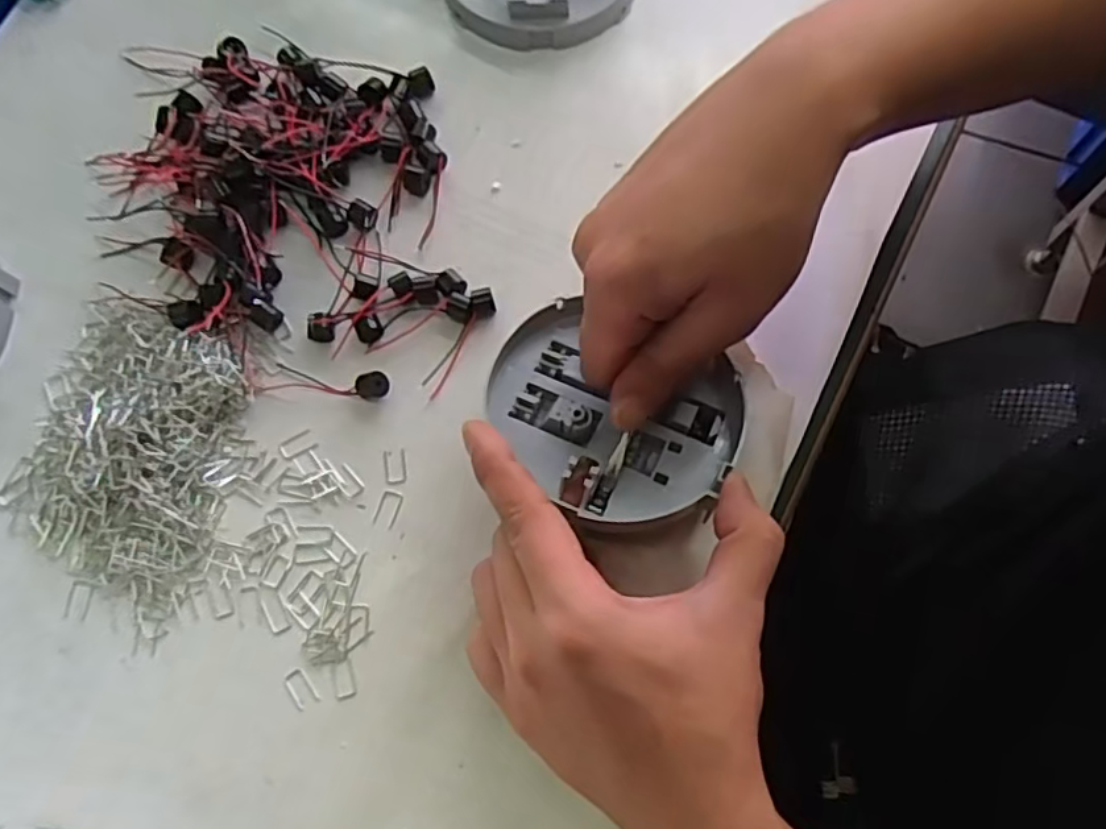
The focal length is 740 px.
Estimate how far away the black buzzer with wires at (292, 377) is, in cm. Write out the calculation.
Endpoints: (257, 382), (389, 390)
True size ~ 5.8 cm
Size in pixels = sqrt((389 - 257)**2 + (390 - 382)**2) = 132 px
Distance from the camera = focal length * true size / size in pixels = 740 * 5.8 / 132 = 32.5 cm
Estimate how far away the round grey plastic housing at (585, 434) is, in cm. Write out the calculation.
Endpoints: (484, 414), (745, 414)
True size ~ 10.5 cm
Size in pixels = 745 - 484 = 261 px
Distance from the camera = focal length * true size / size in pixels = 740 * 10.5 / 261 = 29.8 cm
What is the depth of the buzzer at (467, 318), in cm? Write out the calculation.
Endpoints: (489, 288), (421, 383)
True size ~ 5.2 cm
Size in pixels = sqrt((489 - 421)**2 + (383 - 288)**2) = 117 px
Distance from the camera = focal length * true size / size in pixels = 740 * 5.2 / 117 = 32.9 cm
